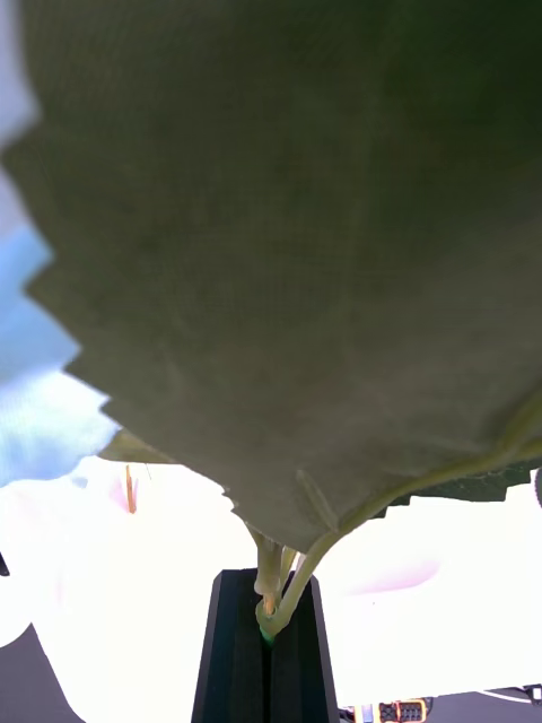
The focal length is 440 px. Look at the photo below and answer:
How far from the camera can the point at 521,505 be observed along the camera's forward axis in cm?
34.7

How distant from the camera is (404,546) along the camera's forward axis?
1.202 ft

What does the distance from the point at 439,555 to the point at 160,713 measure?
321mm

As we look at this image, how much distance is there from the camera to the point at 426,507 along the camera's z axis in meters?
0.36

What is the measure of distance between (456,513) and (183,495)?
22.1 centimetres

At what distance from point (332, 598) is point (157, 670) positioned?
0.629 feet

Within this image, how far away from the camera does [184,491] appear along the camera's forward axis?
35.8cm

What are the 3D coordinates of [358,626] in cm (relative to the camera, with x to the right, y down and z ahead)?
(7.9, 23.4, 38.8)

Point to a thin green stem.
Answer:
[274,588]

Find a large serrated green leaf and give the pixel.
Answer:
(293, 260)

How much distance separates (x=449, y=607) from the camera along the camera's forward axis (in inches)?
14.72

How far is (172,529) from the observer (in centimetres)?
36.6

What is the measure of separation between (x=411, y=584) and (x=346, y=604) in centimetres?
6.0

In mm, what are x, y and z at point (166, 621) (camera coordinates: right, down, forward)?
(-95, 244, 411)

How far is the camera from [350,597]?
382 millimetres

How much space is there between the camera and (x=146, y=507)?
36.6 centimetres
